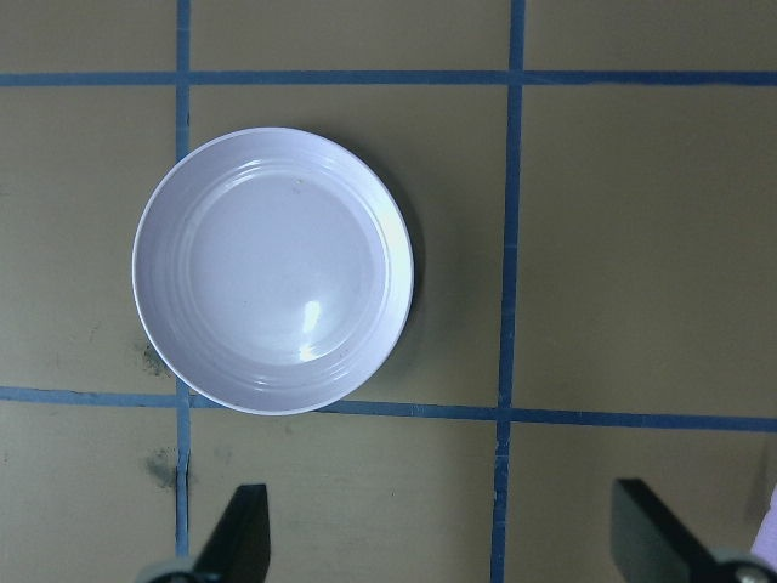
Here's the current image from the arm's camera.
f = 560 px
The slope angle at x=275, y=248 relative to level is 1°.
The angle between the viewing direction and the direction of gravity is 7°.
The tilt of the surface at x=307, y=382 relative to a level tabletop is 37°.
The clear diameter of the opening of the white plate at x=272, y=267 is 19.1 centimetres.
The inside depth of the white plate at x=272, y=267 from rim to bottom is 2.2 centimetres.
